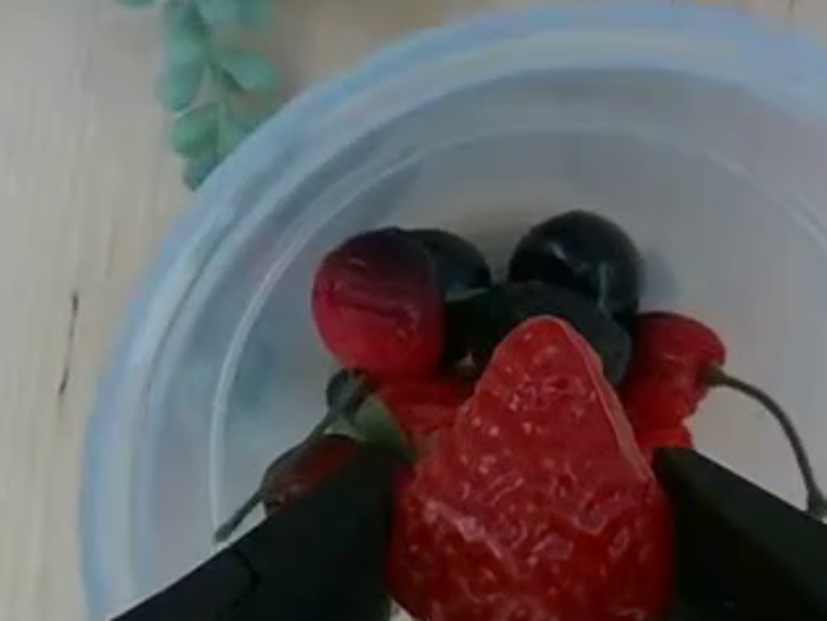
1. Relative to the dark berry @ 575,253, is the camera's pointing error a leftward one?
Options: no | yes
yes
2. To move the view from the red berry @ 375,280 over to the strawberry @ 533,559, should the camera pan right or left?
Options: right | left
right
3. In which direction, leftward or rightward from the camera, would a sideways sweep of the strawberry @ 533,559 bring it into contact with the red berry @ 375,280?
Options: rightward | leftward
leftward
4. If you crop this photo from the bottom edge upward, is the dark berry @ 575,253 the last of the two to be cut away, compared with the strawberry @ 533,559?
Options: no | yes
yes
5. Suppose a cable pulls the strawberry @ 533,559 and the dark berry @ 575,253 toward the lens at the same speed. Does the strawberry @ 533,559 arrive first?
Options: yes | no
yes
